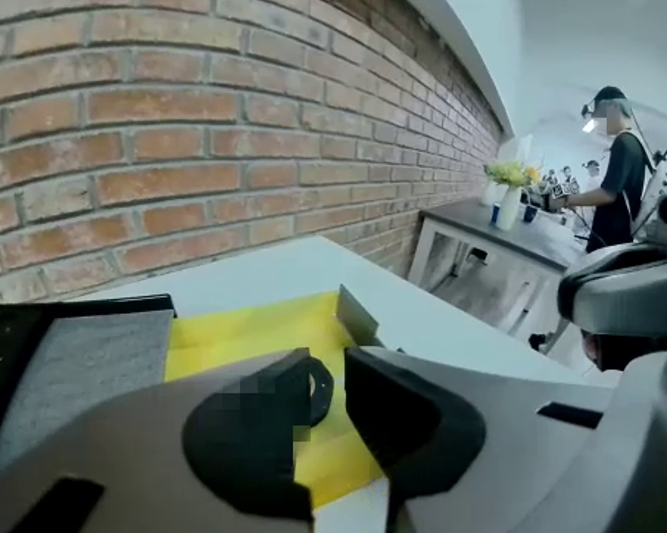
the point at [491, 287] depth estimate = 183.8 centimetres.
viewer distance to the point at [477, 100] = 97.0 centimetres.
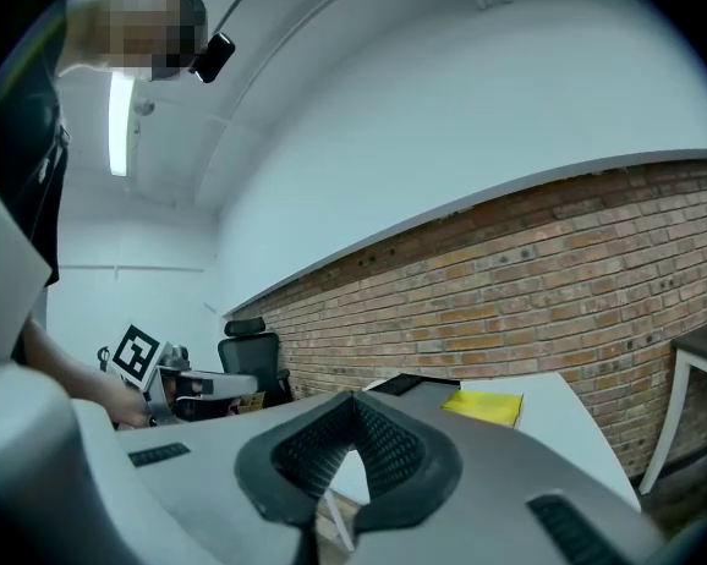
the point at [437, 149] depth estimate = 60.3 centimetres.
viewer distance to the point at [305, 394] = 122.9 centimetres.
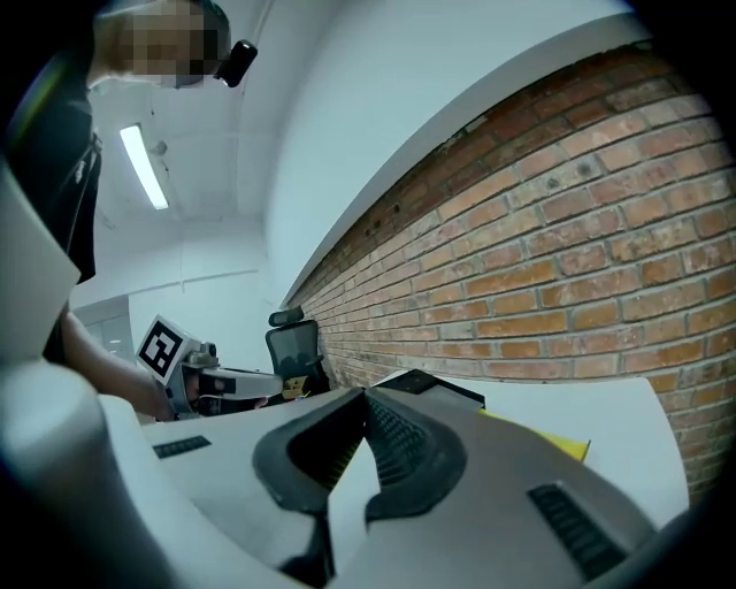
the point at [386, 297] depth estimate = 71.6 centimetres.
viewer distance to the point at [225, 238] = 229.9 centimetres.
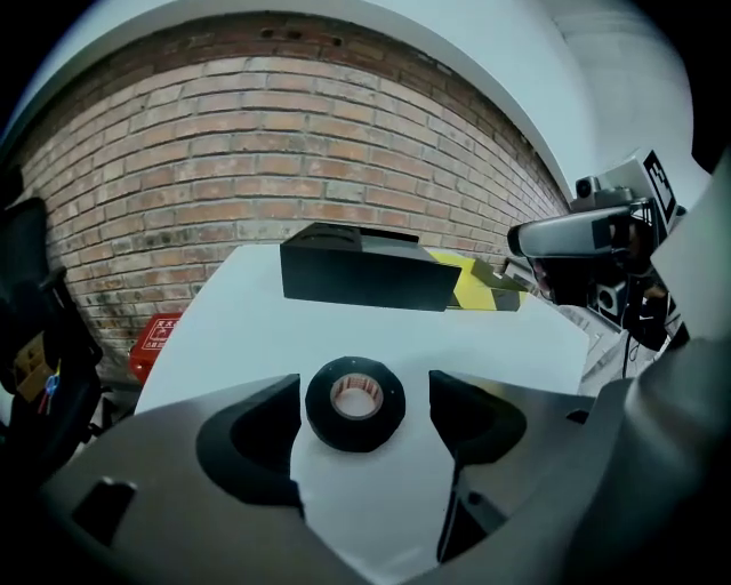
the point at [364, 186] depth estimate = 46.0 centimetres.
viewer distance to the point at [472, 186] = 58.1 centimetres.
